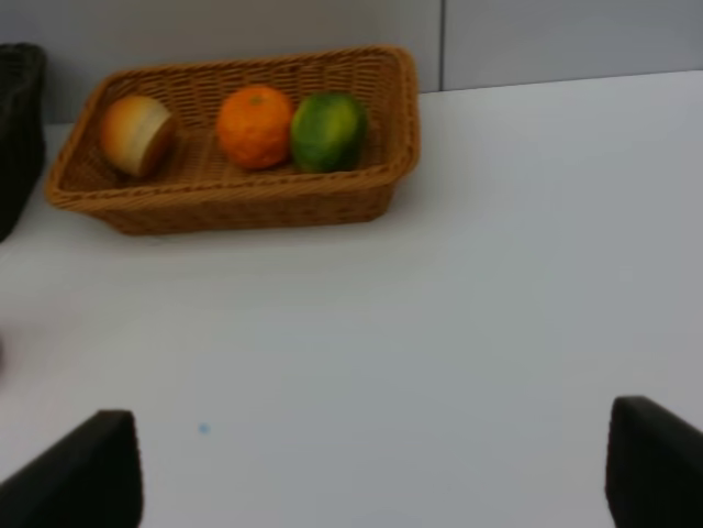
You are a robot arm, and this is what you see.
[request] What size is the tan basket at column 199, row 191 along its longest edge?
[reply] 30.4 cm.
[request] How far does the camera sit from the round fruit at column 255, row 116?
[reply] 57.2 cm.
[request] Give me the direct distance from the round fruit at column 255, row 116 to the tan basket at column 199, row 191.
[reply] 10.1 cm.
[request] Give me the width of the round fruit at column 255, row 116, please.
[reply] 6.5 cm.
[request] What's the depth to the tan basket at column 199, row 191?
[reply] 51.0 cm.
